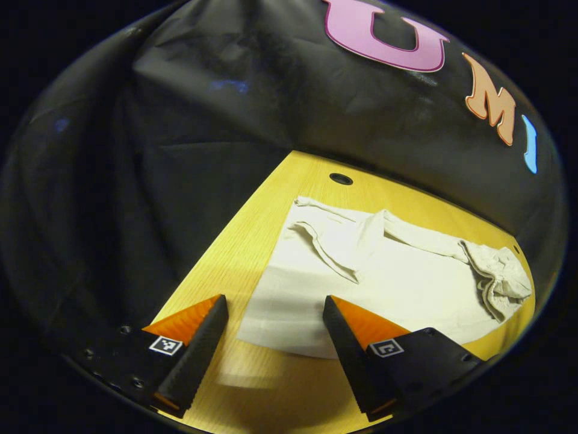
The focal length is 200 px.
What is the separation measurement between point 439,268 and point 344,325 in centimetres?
19.6

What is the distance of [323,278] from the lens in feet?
0.54

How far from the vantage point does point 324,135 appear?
0.45 meters

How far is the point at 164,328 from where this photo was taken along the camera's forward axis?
0.233 ft

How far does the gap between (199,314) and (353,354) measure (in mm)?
92

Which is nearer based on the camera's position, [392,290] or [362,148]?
[392,290]

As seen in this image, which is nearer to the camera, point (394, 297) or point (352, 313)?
point (352, 313)

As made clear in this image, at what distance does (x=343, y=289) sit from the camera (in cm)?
15.8

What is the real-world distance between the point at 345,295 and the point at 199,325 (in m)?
0.12

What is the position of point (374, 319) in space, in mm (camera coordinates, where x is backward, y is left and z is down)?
(-94, -54, 70)

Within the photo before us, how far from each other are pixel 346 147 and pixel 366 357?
0.50m

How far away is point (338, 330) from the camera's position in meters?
0.10

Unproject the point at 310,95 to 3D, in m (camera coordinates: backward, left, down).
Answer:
(-0.385, -0.059, -0.339)

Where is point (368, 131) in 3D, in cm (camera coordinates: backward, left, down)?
(-40.5, -19.8, -24.0)

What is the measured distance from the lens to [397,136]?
1.273ft

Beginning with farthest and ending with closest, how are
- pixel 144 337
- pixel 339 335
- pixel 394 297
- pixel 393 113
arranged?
1. pixel 393 113
2. pixel 394 297
3. pixel 339 335
4. pixel 144 337

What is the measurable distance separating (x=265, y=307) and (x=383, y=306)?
10.7cm

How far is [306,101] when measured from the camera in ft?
1.31

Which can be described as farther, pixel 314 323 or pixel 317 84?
pixel 317 84

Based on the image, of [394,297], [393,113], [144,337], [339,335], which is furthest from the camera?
[393,113]

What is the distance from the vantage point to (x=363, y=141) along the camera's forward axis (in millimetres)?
429

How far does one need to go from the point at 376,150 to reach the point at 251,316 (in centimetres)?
48.7

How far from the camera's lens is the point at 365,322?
0.09 m
